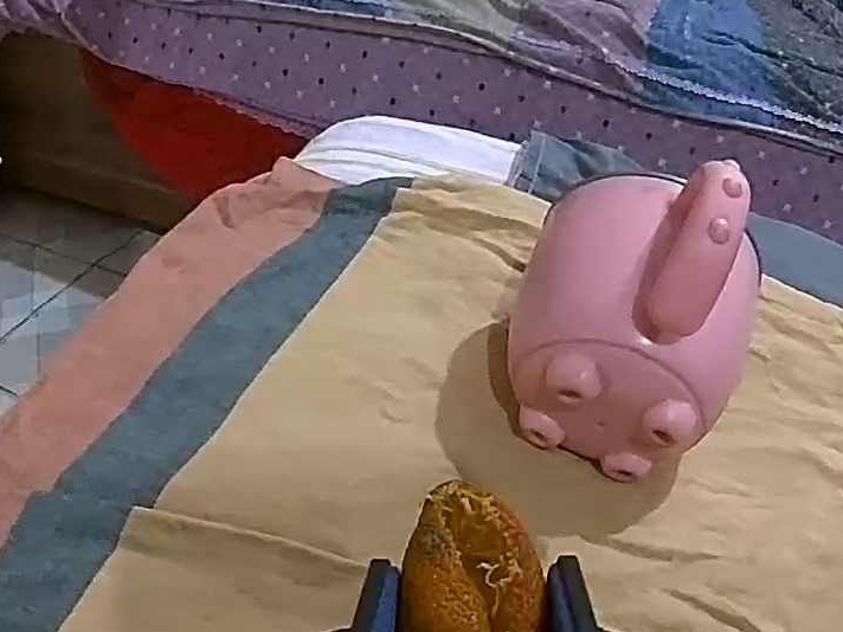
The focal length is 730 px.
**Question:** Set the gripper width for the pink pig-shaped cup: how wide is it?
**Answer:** about 0.074 m

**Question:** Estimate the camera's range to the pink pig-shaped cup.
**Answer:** about 0.188 m

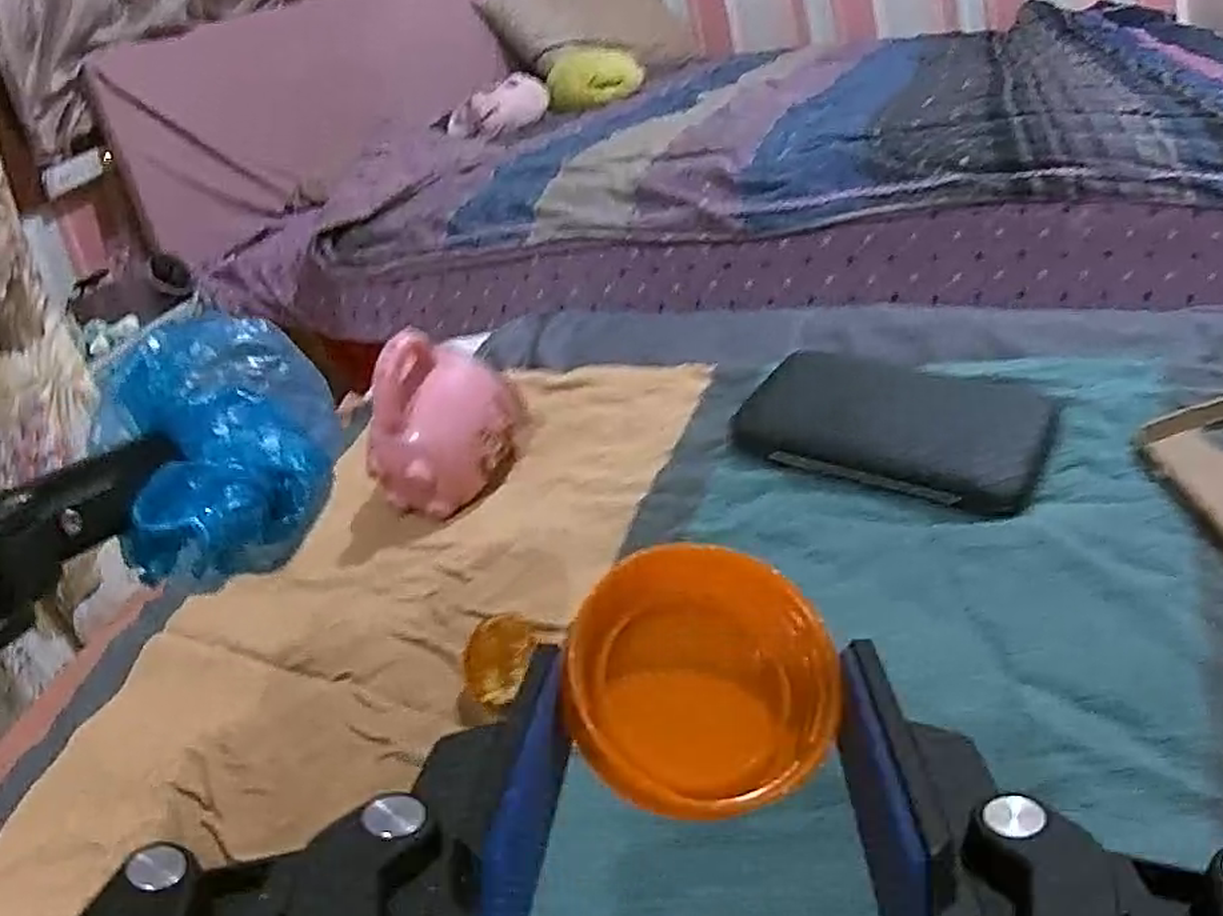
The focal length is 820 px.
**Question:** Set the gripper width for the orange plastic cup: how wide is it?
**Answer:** about 0.038 m

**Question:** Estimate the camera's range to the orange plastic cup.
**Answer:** about 0.111 m

